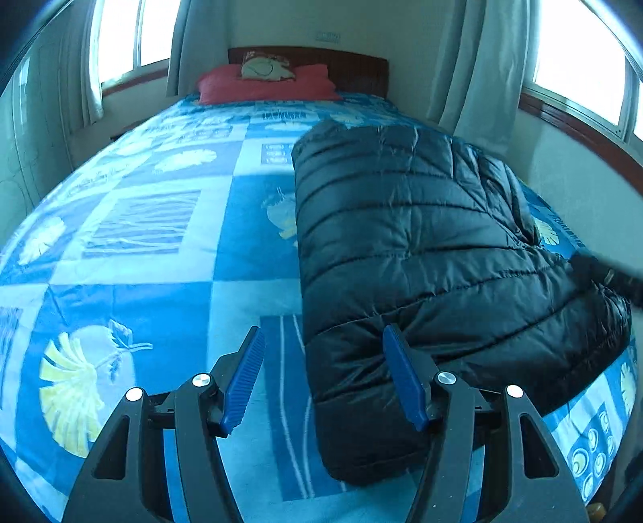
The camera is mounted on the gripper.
Query: Who is nearer to the camera, the point at (241,459) or the point at (271,142)?
Result: point at (241,459)
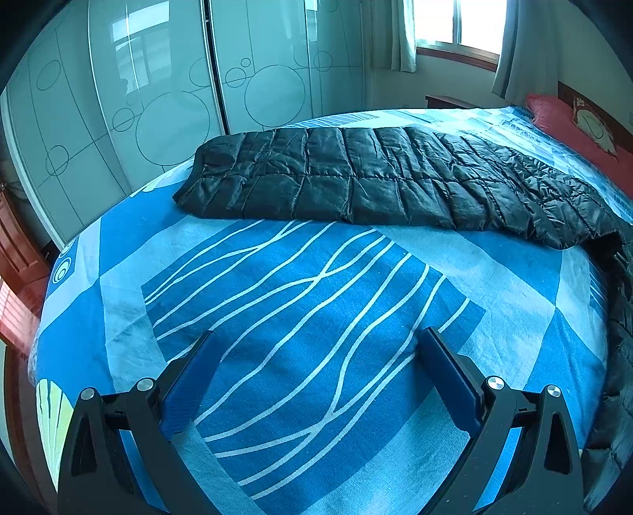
Query: Who is nearer to the camera, the point at (197,265) or the point at (128,382)?
Result: point at (128,382)
